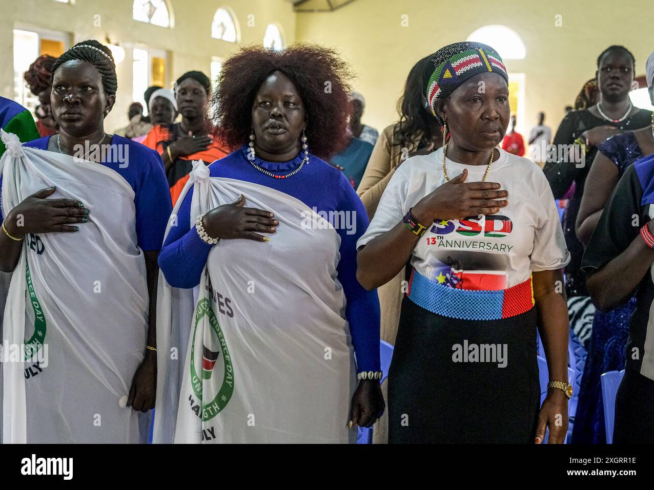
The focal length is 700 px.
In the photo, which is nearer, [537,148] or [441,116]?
[441,116]

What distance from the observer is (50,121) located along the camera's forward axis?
12.3ft

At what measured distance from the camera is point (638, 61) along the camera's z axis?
1581 cm

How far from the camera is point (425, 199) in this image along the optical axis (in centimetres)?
189

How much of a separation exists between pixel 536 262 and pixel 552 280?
0.08 metres

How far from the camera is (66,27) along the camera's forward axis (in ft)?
34.8

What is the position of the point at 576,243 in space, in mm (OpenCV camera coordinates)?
(1305, -5, 3675)

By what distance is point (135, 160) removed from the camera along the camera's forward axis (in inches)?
94.4

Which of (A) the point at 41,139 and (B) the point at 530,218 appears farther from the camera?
(A) the point at 41,139

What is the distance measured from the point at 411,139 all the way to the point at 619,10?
51.9ft

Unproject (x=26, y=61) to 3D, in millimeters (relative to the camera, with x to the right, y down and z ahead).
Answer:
(-4364, -2664, 10228)

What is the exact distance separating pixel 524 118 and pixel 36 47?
39.2ft

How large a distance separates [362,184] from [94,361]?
142 centimetres

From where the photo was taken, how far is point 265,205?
2235mm

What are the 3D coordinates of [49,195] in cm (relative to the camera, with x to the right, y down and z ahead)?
(-91, -16, 232)

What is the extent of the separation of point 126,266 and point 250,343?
1.71ft

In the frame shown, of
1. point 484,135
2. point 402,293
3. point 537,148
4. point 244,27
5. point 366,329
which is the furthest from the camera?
point 244,27

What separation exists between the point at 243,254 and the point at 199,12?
13.1 metres

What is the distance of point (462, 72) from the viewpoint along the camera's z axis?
196 centimetres

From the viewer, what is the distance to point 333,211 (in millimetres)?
2256

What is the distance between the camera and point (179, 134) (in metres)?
4.50

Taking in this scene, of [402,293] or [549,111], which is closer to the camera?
[402,293]

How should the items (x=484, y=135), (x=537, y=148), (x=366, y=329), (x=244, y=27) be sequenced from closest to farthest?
(x=484, y=135)
(x=366, y=329)
(x=537, y=148)
(x=244, y=27)
